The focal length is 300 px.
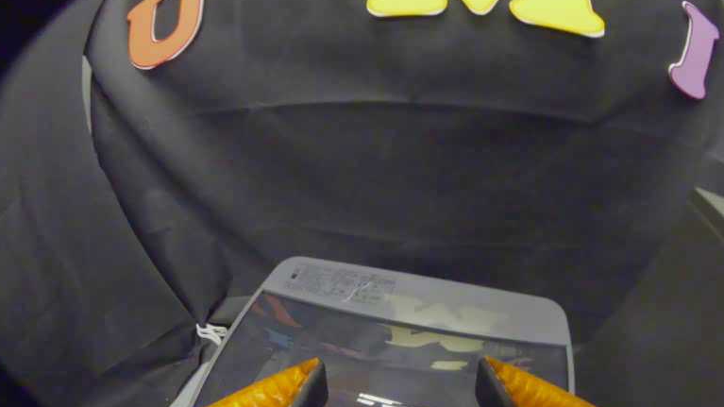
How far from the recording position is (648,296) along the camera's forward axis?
1.011 ft

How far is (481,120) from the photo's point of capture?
0.28m

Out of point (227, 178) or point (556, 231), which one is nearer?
point (556, 231)

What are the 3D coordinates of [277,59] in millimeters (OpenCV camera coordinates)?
(-99, -184, 291)

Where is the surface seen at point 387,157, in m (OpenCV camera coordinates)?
(0.027, -0.059, 0.333)

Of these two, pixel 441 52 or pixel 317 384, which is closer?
pixel 317 384

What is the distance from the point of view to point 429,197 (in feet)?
1.14

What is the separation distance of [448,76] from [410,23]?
7.4cm

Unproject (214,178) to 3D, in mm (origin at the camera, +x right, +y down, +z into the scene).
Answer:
(-221, -50, 416)

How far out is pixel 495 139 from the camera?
0.29 meters

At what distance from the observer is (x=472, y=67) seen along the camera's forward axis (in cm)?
24.8

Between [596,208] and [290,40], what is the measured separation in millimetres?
414

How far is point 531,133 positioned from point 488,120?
0.159 ft

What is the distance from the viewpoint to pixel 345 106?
309 millimetres

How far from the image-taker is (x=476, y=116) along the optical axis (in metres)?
0.28

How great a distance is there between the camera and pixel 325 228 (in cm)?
42.0

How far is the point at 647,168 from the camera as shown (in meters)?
0.24

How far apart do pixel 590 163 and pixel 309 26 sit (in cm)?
34.3

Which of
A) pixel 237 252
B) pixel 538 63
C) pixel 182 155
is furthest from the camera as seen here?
pixel 237 252

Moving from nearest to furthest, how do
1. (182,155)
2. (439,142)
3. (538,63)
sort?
(538,63) < (439,142) < (182,155)

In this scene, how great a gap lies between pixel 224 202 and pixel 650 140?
0.58 m

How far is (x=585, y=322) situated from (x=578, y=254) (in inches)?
7.47
